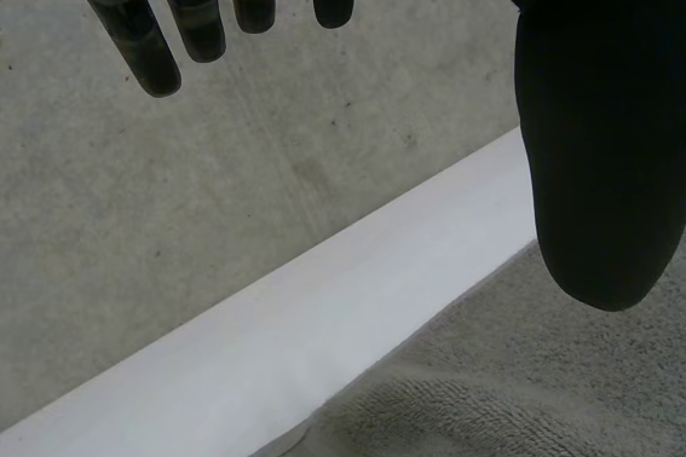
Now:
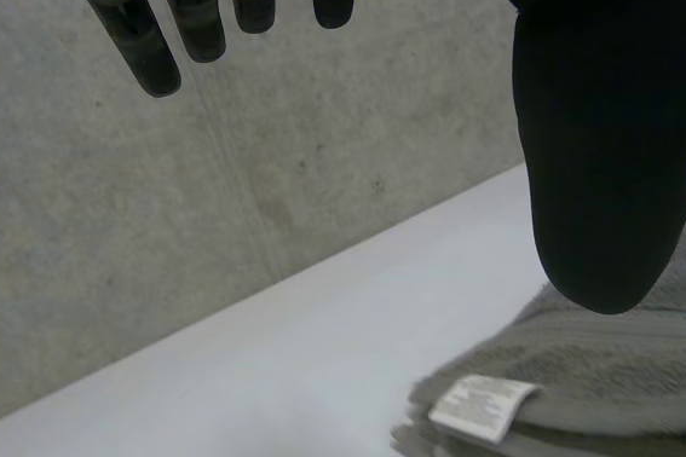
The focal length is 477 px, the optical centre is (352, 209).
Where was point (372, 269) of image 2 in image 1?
[414, 220]
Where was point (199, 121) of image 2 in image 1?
[227, 87]
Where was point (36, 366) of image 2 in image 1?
[98, 340]
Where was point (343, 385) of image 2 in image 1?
[403, 329]
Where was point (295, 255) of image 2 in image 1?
[334, 215]
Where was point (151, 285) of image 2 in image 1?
[198, 255]
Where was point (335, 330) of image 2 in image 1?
[387, 281]
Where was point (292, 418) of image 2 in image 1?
[357, 365]
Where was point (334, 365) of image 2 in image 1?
[392, 313]
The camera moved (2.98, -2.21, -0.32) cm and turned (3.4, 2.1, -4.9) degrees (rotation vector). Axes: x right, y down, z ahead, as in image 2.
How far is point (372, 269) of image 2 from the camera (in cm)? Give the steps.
Match in image 1: (414, 220)
Lens distortion: small
With the camera's turn undone = (414, 220) rotated by (-3.4, -2.1, 4.9) degrees = (394, 253)
Shift in x = 394 - 372 = 22 px
Pixels from centre = 394 - 352 = 42 px
Depth = (focal length × move right - pixels from centre × move ahead) / shift = (477 × 2.98 - 42 × (-0.32)) / 22 = (1421.46 - (-13.44)) / 22 = 1434.9 / 22 = 65.2 cm
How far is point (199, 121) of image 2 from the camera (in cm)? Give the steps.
Match in image 1: (227, 87)
Lens distortion: small
With the camera's turn undone = (227, 87) rotated by (-3.4, -2.1, 4.9) degrees = (220, 105)
Shift in x = 220 - 199 = 21 px
Pixels from centre = 220 - 352 = -132 px
Depth = (focal length × move right - pixels from centre × move ahead) / shift = (477 × 2.98 - (-132) × (-0.32)) / 21 = (1421.46 - 42.24) / 21 = 1379.22 / 21 = 65.7 cm
